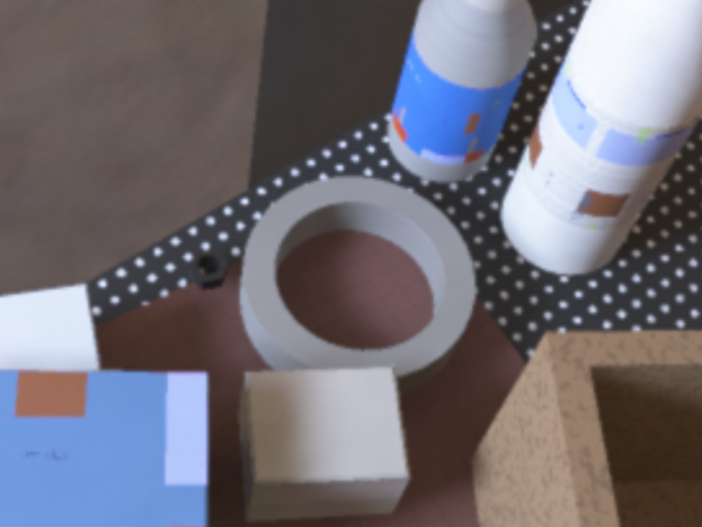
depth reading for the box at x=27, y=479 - 17.0 inches.
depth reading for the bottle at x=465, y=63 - 21.3 inches.
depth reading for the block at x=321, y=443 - 18.9 inches.
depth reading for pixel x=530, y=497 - 17.7 inches.
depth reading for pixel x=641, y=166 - 20.5 inches.
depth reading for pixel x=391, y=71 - 60.7 inches.
